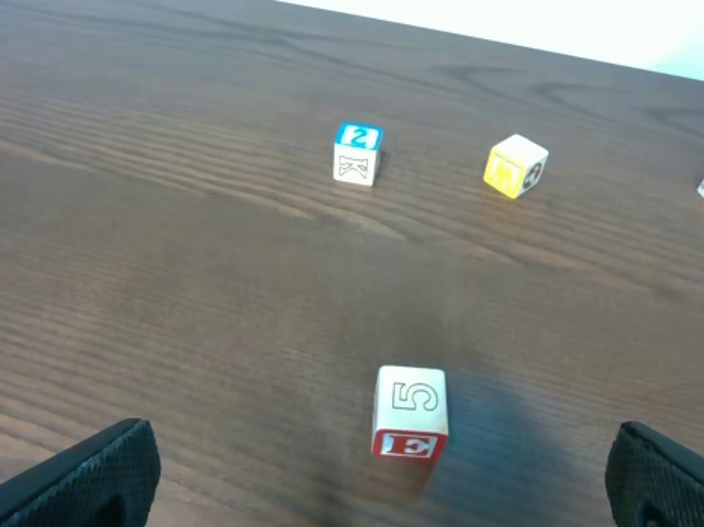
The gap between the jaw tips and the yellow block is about 29.0 centimeters.
